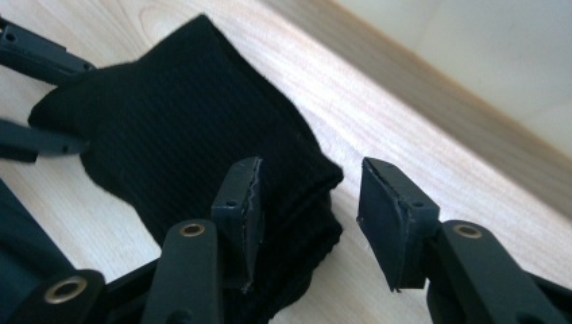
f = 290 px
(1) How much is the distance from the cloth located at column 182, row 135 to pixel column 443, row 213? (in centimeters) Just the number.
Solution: 12.0
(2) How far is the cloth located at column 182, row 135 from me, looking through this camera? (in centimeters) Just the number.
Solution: 11.7
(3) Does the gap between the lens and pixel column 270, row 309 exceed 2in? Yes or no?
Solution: Yes.
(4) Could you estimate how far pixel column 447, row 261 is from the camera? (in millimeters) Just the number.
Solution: 61
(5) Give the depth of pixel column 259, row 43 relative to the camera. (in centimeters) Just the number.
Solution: 16.4
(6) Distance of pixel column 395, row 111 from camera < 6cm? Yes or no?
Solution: No.
